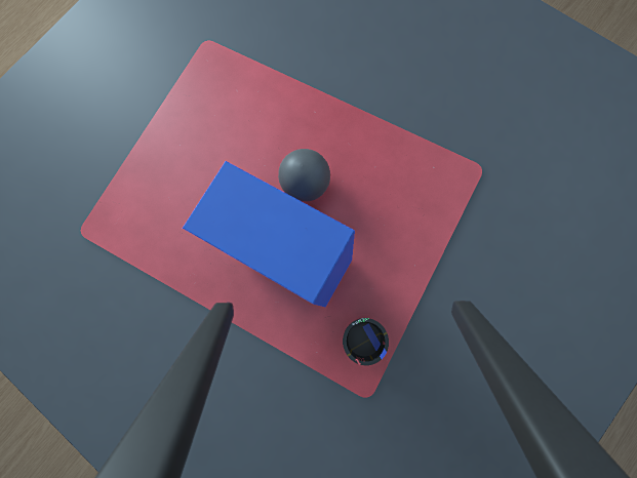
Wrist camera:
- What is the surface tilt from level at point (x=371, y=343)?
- Roughly 0 degrees
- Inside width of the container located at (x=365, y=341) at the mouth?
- Roughly 0.038 m
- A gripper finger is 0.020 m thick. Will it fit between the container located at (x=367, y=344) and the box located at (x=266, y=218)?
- Yes
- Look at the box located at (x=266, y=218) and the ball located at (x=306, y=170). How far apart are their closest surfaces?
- Roughly 0.024 m
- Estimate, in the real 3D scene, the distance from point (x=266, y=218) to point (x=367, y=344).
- Roughly 0.195 m
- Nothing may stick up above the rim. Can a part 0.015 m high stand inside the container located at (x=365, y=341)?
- Yes
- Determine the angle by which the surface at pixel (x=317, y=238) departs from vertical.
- Roughly 90 degrees
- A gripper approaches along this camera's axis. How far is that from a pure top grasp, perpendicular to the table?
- Roughly 12 degrees
